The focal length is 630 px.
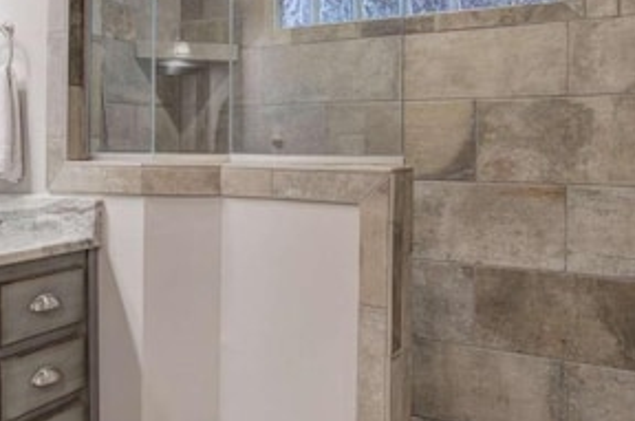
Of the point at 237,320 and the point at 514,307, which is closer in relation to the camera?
the point at 237,320

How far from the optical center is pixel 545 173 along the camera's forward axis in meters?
2.53

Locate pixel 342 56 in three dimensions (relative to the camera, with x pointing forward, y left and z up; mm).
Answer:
(2450, -92, 617)

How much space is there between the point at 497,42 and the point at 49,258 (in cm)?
187

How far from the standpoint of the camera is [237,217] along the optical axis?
178 cm

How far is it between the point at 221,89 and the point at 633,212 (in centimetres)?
160

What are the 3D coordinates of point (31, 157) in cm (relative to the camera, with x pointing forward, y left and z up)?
(206, 98, 18)

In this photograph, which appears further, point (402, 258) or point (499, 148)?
point (499, 148)

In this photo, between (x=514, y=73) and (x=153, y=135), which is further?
(x=514, y=73)

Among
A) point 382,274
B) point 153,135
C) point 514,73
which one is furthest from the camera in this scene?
point 514,73

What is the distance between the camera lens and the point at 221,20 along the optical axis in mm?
2456

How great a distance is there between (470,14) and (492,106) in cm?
39

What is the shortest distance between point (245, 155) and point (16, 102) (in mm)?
811

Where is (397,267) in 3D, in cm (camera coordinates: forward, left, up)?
(163, -20, -14)

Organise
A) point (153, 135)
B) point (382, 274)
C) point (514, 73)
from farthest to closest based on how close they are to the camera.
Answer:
point (514, 73), point (153, 135), point (382, 274)

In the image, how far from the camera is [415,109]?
271 cm

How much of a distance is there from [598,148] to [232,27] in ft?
4.87

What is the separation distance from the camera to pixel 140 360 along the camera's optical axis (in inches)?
72.0

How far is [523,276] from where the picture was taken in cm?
260

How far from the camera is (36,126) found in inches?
80.9

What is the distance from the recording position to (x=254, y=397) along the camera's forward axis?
181cm

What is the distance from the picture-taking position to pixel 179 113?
2.24 meters

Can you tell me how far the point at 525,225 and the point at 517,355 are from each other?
0.52 m
